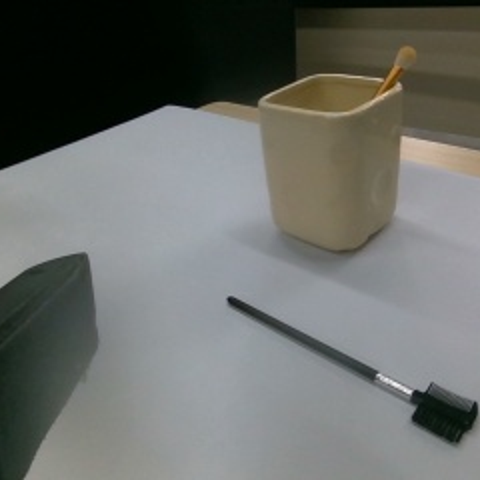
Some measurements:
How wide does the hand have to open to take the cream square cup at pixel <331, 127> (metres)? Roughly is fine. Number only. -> 0.10
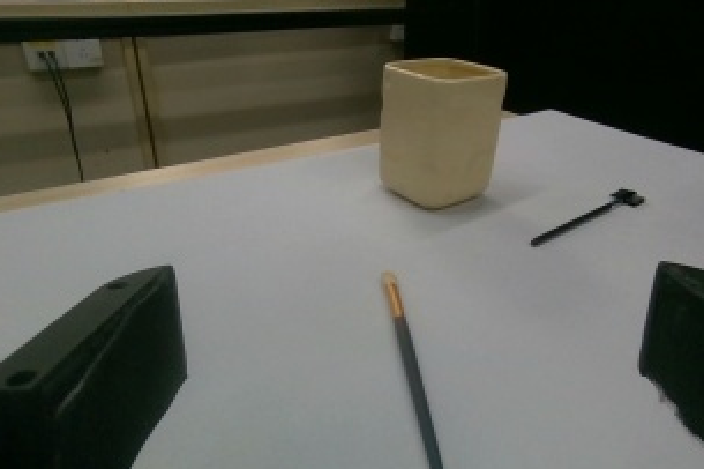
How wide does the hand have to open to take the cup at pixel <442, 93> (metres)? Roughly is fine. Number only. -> 0.10
